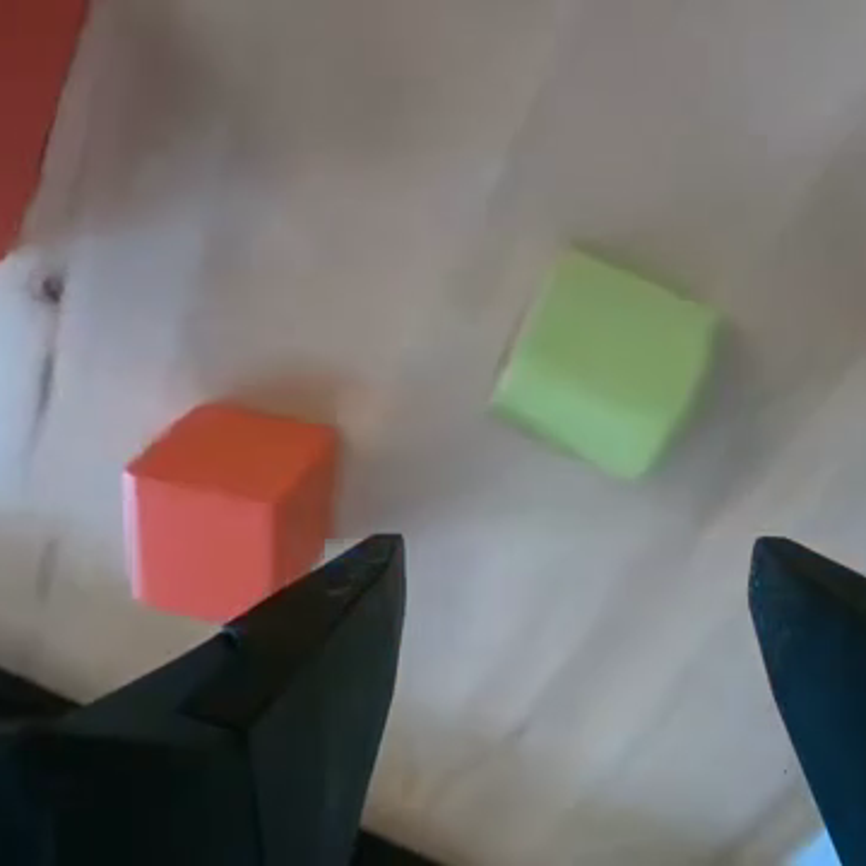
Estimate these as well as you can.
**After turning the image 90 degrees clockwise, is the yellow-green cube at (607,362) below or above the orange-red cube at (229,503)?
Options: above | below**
below

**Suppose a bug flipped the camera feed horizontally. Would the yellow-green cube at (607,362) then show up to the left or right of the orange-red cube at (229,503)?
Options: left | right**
left

